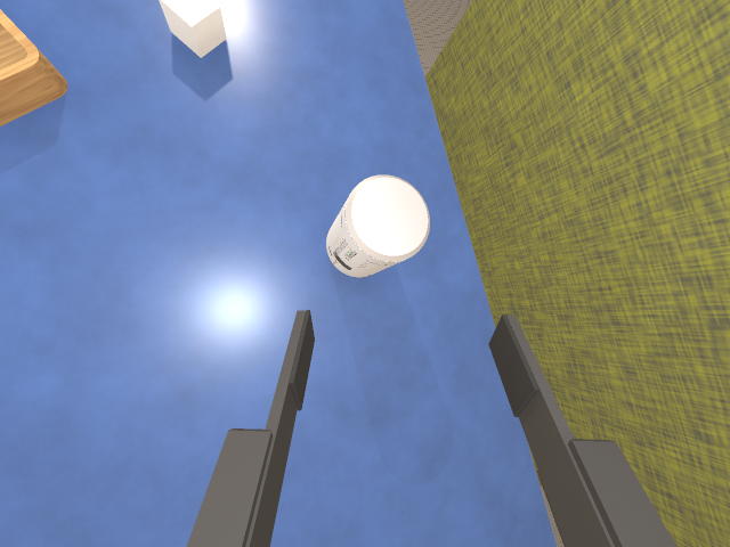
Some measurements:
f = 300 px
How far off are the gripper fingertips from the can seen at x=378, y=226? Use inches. 4.2 in.
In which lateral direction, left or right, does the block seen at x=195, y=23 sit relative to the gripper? Left.
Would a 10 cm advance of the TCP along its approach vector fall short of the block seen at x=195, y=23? Yes.
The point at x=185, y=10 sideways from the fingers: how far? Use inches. Left 7.9 in.
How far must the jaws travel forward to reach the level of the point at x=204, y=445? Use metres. 0.005 m.
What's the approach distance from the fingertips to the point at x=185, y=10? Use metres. 0.281 m.
